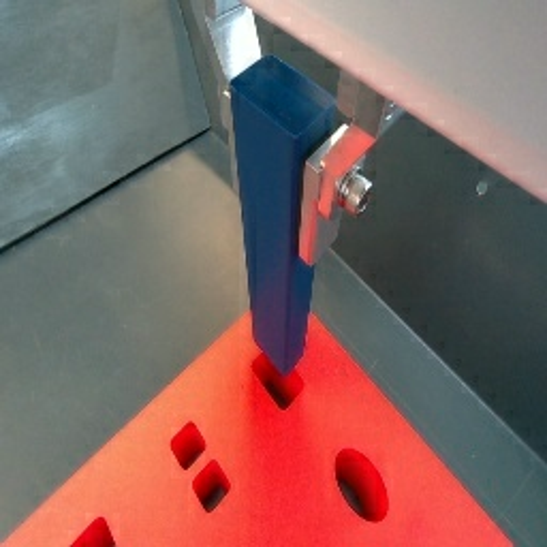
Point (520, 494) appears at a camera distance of 258mm.
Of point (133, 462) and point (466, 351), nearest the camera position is point (133, 462).
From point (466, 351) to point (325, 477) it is 168mm.
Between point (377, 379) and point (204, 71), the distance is 354mm.
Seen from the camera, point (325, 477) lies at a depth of 210mm.
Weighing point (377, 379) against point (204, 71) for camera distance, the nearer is point (377, 379).
